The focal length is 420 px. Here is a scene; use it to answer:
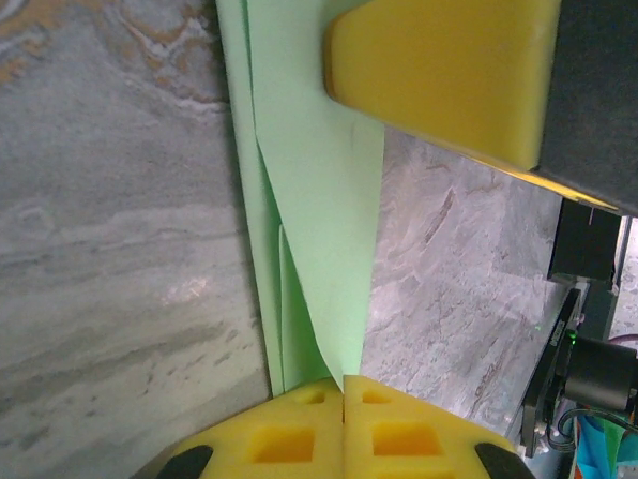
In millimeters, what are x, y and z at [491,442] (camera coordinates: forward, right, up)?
(62, 26, -31)

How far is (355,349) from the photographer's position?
9.9 centimetres

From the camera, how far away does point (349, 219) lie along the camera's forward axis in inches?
3.55

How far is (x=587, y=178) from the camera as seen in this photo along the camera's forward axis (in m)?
0.06

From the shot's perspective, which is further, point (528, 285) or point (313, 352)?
point (528, 285)

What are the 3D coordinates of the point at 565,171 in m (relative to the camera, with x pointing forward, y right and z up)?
(0.063, 0.038, 0.010)

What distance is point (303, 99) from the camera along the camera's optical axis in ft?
0.25

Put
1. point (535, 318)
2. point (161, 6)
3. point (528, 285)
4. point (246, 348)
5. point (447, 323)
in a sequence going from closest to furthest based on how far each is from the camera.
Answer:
point (161, 6), point (246, 348), point (447, 323), point (528, 285), point (535, 318)

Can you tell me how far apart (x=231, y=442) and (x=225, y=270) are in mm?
27

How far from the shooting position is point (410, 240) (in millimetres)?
122

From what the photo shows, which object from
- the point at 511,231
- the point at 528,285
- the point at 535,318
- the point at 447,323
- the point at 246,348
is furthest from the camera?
the point at 535,318

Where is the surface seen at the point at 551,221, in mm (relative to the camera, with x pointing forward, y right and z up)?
(296, 168, 13)

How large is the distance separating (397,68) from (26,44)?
51 mm

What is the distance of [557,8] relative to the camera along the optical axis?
0.183 feet

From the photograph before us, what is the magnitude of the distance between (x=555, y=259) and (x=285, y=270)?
30.1cm

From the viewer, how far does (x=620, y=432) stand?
711 millimetres

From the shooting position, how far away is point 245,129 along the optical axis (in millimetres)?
67

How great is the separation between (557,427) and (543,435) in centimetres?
1.5

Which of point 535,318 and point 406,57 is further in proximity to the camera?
point 535,318

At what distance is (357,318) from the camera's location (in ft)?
0.32

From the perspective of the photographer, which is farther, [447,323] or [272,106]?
[447,323]

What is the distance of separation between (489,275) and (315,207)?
5.49 inches
